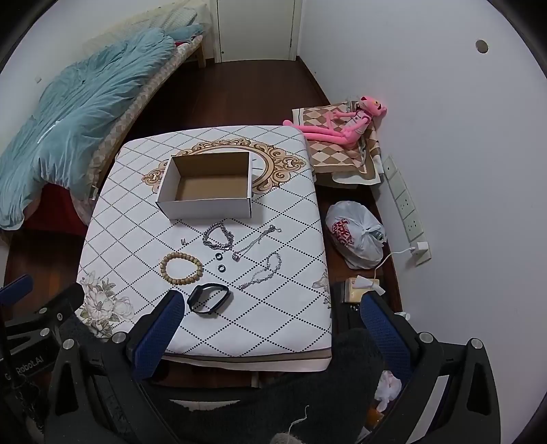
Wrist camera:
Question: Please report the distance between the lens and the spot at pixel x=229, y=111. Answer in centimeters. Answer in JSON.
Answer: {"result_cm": 130.5}

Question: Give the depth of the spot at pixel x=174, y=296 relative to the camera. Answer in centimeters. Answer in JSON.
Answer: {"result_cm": 9.7}

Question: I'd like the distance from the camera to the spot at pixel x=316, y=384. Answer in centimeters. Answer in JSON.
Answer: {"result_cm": 28.7}

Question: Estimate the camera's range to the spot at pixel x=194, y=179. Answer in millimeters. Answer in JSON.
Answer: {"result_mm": 459}

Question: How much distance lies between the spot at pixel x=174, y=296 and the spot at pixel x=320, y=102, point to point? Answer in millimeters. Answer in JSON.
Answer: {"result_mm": 1748}

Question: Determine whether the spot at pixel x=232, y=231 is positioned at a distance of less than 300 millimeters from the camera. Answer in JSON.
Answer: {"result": false}

